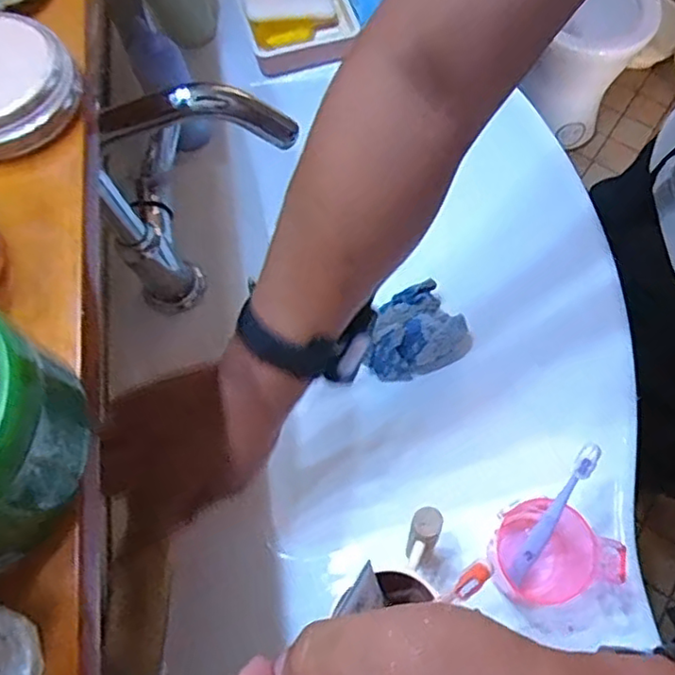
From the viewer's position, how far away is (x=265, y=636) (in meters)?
0.527

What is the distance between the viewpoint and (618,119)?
164.2cm

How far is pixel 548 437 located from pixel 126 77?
53.3 cm

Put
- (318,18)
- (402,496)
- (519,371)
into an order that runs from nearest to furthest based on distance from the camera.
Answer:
(402,496), (519,371), (318,18)

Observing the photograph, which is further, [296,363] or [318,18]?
[318,18]

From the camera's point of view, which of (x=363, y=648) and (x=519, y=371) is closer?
(x=363, y=648)

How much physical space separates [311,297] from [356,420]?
1.058ft

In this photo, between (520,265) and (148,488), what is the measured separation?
45.5 cm

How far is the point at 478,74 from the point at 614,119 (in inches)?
62.57

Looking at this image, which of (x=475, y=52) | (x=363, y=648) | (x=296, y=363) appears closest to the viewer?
(x=363, y=648)

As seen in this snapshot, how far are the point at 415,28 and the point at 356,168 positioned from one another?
0.265 ft

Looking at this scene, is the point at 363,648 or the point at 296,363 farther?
the point at 296,363

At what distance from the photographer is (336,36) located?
2.386 feet

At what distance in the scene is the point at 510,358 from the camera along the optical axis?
66.6 cm

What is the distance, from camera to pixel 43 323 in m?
0.269

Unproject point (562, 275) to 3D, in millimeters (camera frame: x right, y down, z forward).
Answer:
(255, -70, 649)

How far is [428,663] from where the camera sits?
0.668ft

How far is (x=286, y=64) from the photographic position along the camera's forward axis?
730mm

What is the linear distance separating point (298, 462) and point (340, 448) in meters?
0.045

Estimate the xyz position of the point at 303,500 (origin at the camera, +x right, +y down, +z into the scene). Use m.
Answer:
(-0.027, 0.158, 0.609)

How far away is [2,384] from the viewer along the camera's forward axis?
0.208 meters

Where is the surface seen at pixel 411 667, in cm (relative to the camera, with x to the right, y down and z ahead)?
(2.6, 11.0, 20.4)

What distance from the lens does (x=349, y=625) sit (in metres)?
0.223
